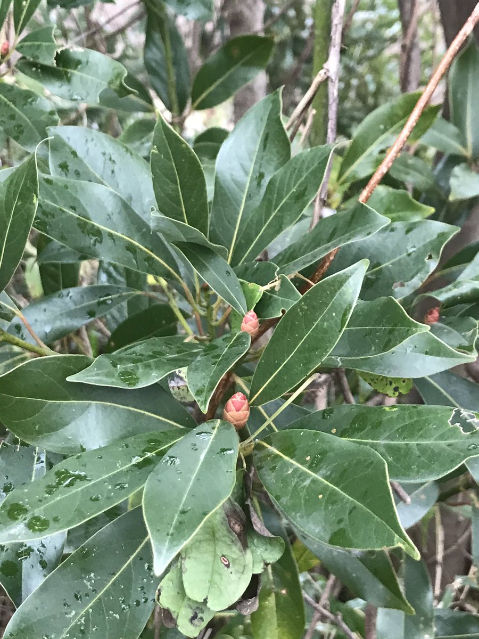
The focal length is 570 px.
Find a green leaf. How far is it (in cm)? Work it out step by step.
Position in the image: (246, 169)
Edge pixels: (218, 243), (277, 90)
Size in pixels = √((277 - 218)² + (243 - 90)²) = 164 px
True size ≈ 9.4 cm
Depth = focal length · true size / size in pixels = 570 · 9.4 / 164 = 32.7 cm
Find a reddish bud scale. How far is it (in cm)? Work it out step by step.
Position in the image: (237, 411)
Edge pixels: (236, 429), (239, 393)
Size in pixels = √((239 - 236)² + (429 - 393)²) = 36 px
True size ≈ 1.7 cm
Depth = focal length · true size / size in pixels = 570 · 1.7 / 36 = 26.9 cm
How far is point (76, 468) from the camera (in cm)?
23.6
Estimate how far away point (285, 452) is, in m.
0.25
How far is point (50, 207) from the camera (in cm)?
28.4
